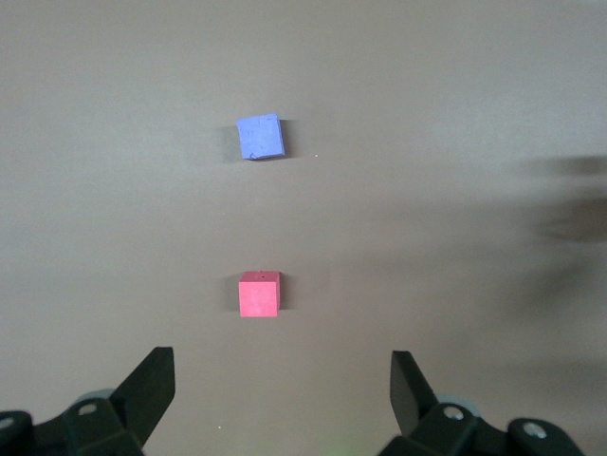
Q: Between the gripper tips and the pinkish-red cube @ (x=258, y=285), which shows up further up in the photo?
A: The pinkish-red cube @ (x=258, y=285)
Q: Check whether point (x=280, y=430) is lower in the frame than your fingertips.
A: Yes
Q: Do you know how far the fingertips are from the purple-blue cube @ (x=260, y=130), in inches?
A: 17 in
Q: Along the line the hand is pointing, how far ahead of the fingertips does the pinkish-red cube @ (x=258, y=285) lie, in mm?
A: 426 mm
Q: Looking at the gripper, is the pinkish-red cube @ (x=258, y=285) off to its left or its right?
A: Left
